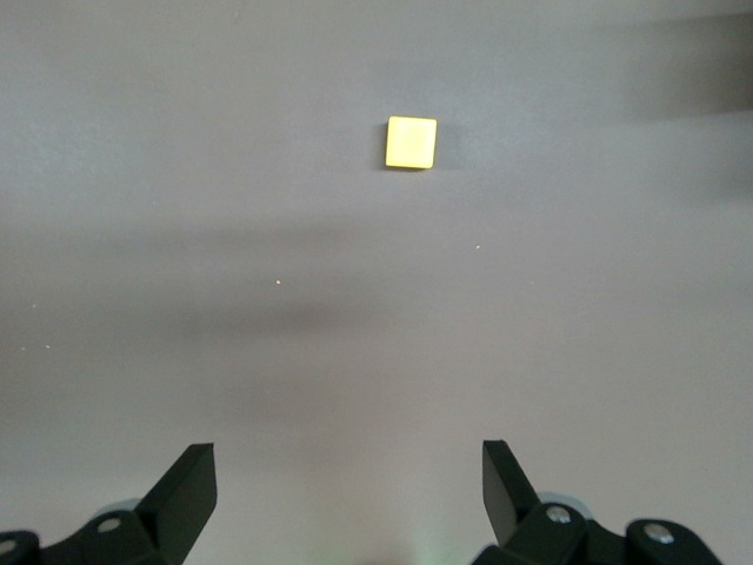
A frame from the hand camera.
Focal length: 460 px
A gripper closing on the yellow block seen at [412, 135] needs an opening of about 49 mm.
